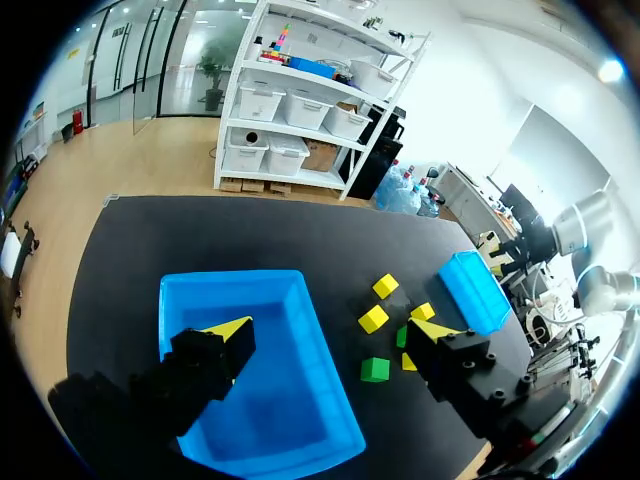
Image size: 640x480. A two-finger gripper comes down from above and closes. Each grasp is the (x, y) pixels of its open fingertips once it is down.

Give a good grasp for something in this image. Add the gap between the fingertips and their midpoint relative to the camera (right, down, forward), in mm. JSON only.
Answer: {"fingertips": [[369, 391], [376, 352]], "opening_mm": 64, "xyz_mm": [63, 185, 261]}

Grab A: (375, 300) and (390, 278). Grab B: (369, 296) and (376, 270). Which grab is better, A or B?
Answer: A

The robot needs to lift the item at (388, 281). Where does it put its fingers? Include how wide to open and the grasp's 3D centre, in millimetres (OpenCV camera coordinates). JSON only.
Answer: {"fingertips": [[373, 278], [392, 298]], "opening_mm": 52, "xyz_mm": [99, 82, 378]}

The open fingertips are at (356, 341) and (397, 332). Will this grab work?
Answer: No

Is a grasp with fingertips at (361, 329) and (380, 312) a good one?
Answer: Yes

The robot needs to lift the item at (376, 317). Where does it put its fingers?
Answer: [[349, 326], [388, 313]]

